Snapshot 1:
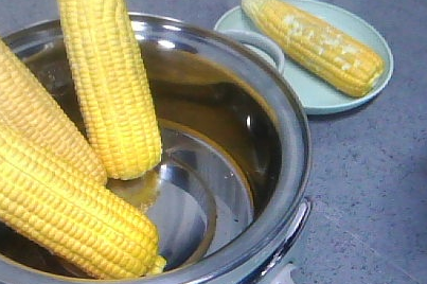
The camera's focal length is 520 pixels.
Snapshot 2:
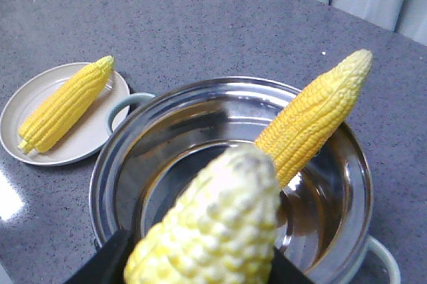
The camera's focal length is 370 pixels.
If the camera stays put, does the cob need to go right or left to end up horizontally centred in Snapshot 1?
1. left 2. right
1.
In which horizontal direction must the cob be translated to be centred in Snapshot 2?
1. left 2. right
2.
